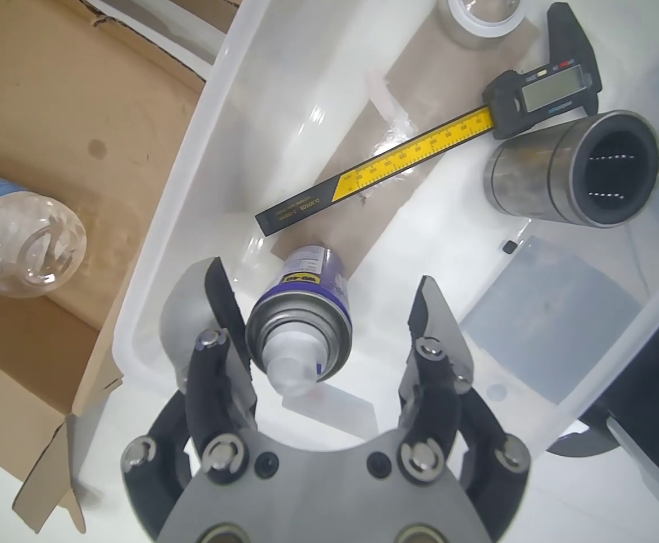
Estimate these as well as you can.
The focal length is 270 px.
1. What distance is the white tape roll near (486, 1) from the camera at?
Approximately 5.9 inches.
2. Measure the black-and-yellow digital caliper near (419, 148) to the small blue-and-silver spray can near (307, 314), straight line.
Approximately 5.2 inches.
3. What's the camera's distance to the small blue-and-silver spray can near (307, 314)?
Approximately 4.0 inches.
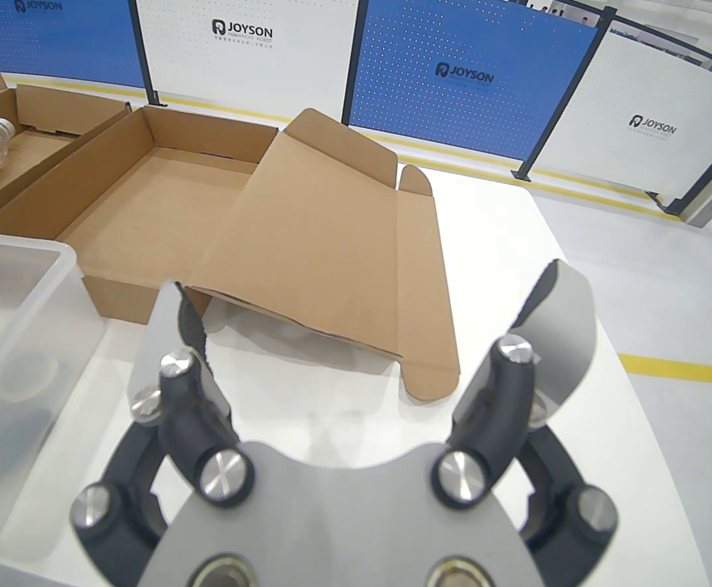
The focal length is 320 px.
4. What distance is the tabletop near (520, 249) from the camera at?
Approximately 18.6 inches.
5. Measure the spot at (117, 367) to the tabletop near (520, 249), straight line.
Approximately 20.5 inches.
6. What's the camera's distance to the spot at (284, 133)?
Approximately 17.4 inches.
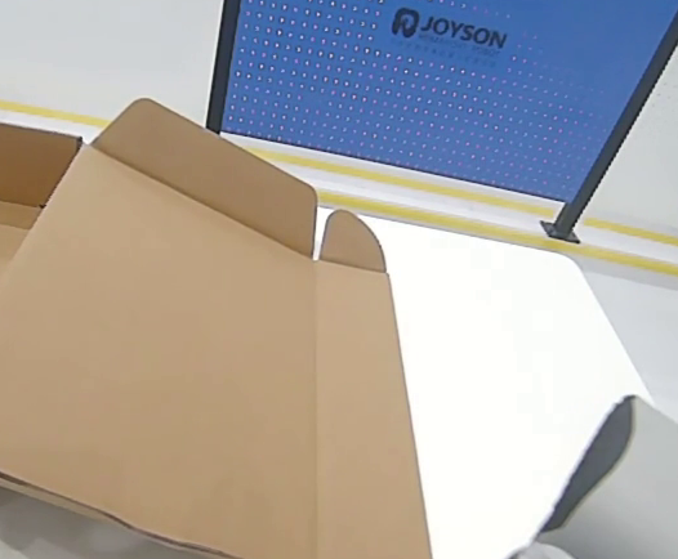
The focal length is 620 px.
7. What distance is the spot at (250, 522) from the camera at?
Approximately 11.3 inches.
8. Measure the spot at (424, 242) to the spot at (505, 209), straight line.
Approximately 88.4 inches.
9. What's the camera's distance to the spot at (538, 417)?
Approximately 18.0 inches.
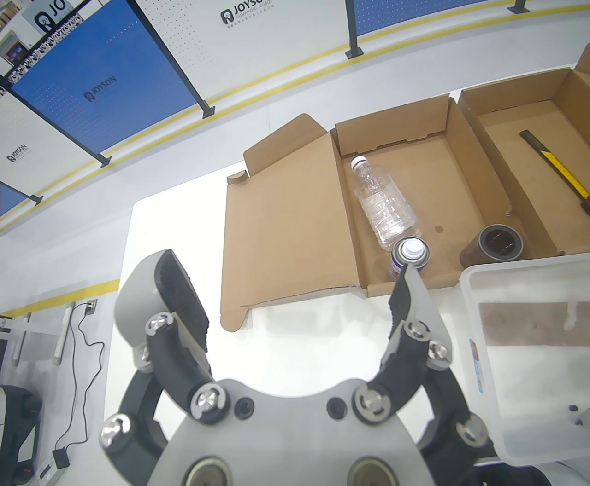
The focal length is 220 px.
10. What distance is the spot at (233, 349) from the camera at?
Approximately 15.6 inches.
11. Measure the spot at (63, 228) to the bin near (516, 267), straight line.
Approximately 133.5 inches.
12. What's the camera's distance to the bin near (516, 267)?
Approximately 9.3 inches.
